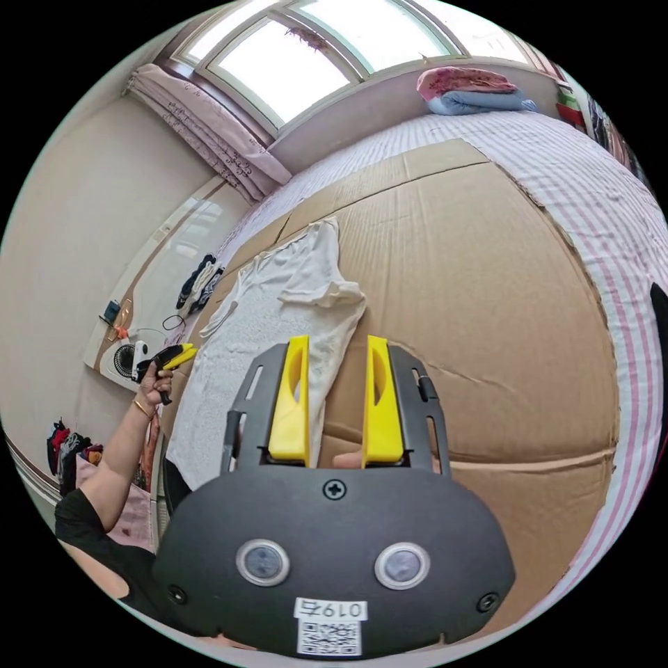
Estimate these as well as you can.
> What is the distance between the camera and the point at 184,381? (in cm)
72.5
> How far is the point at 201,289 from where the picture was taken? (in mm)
1118
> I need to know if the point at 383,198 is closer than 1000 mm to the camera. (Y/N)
Y
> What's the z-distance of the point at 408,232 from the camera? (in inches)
12.8
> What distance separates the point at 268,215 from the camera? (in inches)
52.7
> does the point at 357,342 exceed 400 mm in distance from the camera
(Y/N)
N
